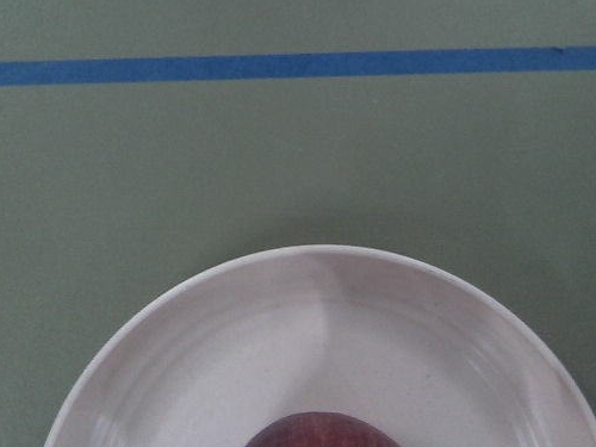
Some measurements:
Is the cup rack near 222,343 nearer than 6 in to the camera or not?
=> can't see any cup rack
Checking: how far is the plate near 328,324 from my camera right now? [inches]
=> 8.3 in
